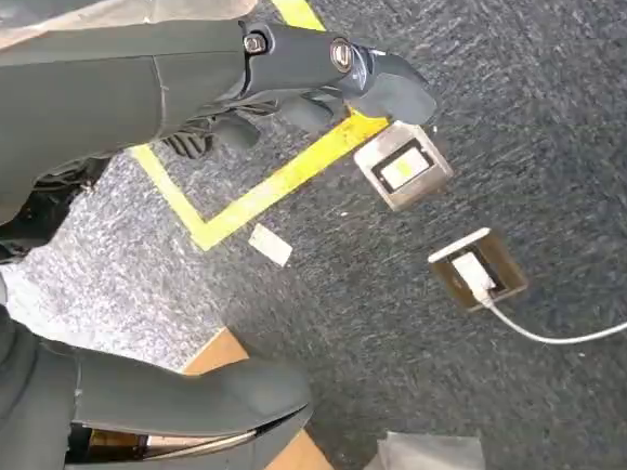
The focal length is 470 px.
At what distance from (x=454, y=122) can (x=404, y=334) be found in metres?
0.39

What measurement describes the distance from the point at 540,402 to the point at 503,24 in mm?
603

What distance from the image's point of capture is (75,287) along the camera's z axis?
1245 mm

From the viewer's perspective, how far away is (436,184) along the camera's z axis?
0.70 metres

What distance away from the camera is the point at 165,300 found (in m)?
1.10

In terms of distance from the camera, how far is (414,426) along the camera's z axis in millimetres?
931

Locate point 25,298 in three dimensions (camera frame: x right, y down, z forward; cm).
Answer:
(-87.4, 19.2, 138.6)

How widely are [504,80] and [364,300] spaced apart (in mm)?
435

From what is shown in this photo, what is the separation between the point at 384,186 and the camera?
29.16 inches

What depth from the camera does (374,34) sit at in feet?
2.14

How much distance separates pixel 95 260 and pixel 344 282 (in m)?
0.68

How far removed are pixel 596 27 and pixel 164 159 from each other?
0.74 metres

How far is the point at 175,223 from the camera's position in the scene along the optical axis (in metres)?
0.98

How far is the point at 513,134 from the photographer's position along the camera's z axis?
631mm

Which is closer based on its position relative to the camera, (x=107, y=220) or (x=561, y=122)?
(x=561, y=122)

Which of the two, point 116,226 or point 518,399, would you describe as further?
point 116,226

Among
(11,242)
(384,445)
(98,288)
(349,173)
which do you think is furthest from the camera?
(98,288)

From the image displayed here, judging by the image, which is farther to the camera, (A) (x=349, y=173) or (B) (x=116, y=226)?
(B) (x=116, y=226)

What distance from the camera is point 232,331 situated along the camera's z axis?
104.8 cm

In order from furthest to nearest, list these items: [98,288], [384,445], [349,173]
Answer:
[98,288] > [384,445] > [349,173]

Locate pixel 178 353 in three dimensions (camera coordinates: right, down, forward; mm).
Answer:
(-344, 301, 1172)

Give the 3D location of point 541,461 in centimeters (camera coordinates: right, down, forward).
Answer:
(41.0, 40.8, 83.4)

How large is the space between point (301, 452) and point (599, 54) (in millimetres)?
940
